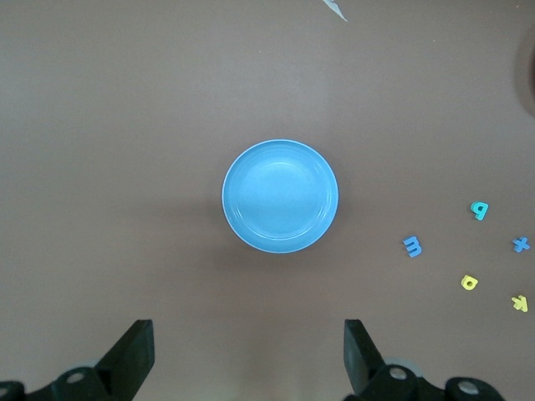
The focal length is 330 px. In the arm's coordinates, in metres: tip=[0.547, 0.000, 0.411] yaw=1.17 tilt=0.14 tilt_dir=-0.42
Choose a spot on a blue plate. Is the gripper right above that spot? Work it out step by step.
Blue plate: at (280, 196)
Spot straight below the gripper: (264, 185)
Error right in the picture ≈ 0.027 m
Error up in the picture ≈ -0.020 m
Picture right, in the arm's axes = (cos(yaw), sin(yaw)) = (cos(1.17), sin(1.17)) = (0.390, 0.921)
Picture up, in the arm's axes = (-sin(yaw), cos(yaw)) = (-0.921, 0.390)
Move = error right × picture right + error up × picture up = 0.027 × (0.390, 0.921) + (-0.020) × (-0.921, 0.390) = (0.029, 0.017) m
Goal = tip + move = (0.547, 0.000) + (0.029, 0.017) = (0.576, 0.017) m
Distance to move = √(0.029² + 0.017²) = 0.034 m
Lined up (within 0.02 m)? 0.034 ≥ 0.02, so no
